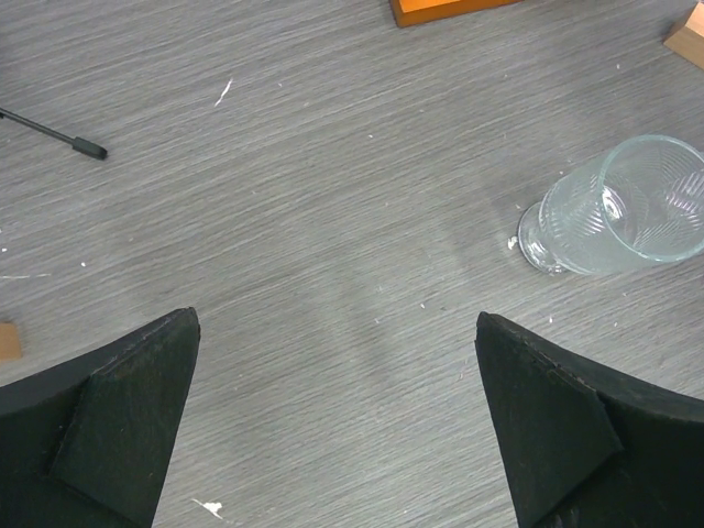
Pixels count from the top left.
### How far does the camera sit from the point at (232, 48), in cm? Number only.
35.7

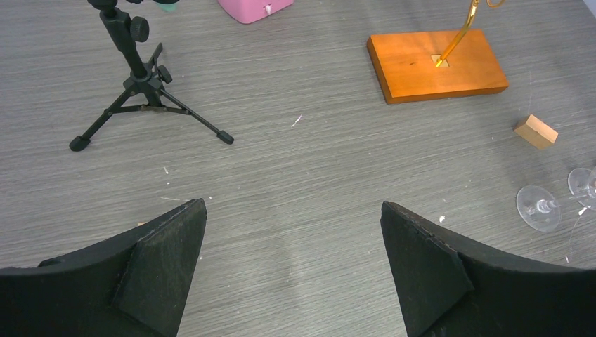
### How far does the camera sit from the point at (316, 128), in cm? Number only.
43.4

